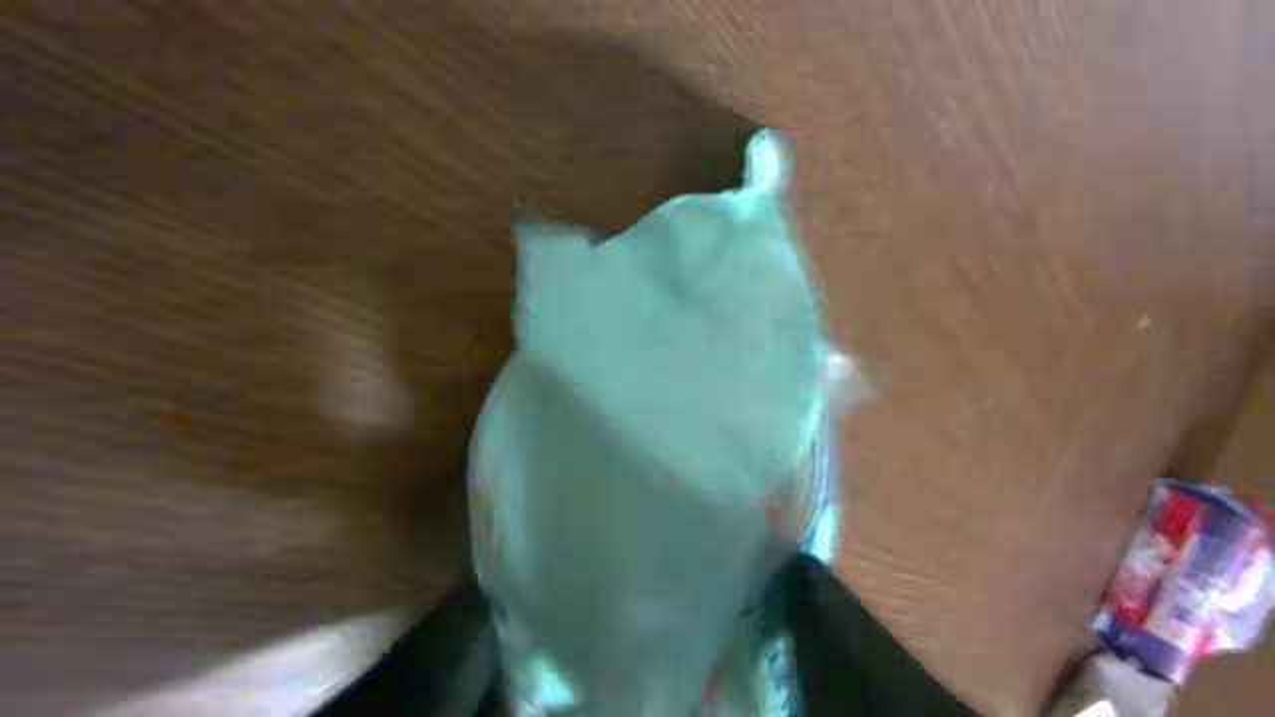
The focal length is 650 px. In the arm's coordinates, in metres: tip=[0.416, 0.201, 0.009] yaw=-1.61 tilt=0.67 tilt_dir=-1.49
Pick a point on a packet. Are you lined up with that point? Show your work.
Packet: pixel (658, 439)
Where the gripper would land if lowered straight down: (630, 593)
Gap right in the picture: about -0.001 m
Gap up in the picture: about 0.028 m
Picture right, in the arm's axes = (cos(yaw), sin(yaw)) = (cos(-1.61), sin(-1.61)) = (-0.039, -0.999)
Picture up, in the arm's axes = (-sin(yaw), cos(yaw)) = (0.999, -0.039)
Move = gap right * picture right + gap up * picture up = -0.001 * (-0.039, -0.999) + 0.028 * (0.999, -0.039) = (0.028, 0.000) m
Goal = tip + move = (0.416, 0.201) + (0.028, 0.000) = (0.444, 0.201) m
Distance to move = sqrt(0.028^2 + 0.000^2) = 0.028 m
Lined up (within 0.02 m)? 0.028 >= 0.02, so no
